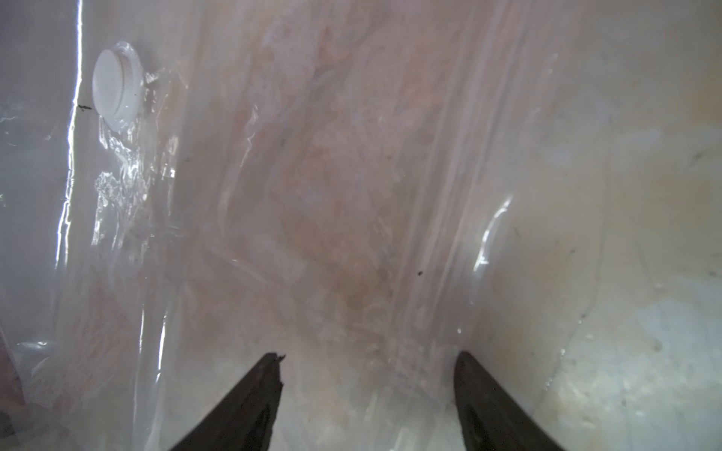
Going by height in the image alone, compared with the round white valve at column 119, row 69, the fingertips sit lower.
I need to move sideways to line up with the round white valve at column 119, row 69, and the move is 0.178 metres left.
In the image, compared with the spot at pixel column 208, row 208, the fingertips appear lower.
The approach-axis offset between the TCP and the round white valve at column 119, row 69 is 0.148 metres.
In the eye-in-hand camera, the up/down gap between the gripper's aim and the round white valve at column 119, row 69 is 0.098 metres up.
